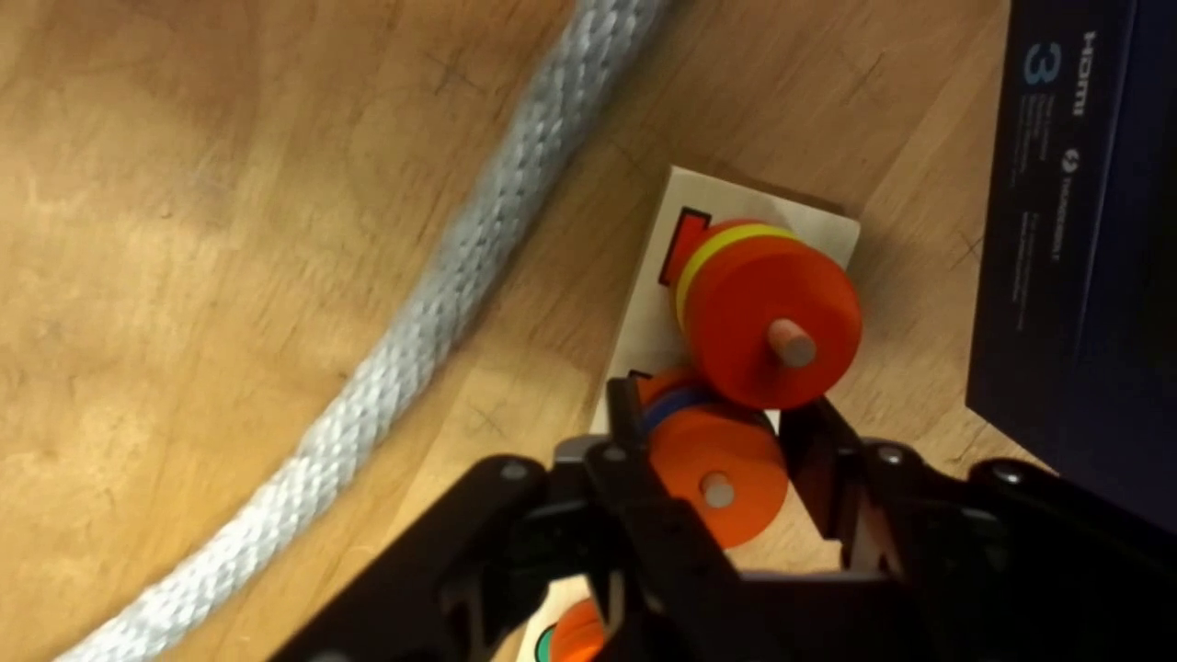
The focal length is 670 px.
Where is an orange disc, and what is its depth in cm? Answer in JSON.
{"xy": [717, 461], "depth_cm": 16.2}
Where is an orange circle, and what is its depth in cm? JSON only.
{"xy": [766, 281], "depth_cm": 15.1}
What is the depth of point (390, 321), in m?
0.195
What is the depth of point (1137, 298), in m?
0.145
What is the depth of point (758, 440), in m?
0.161
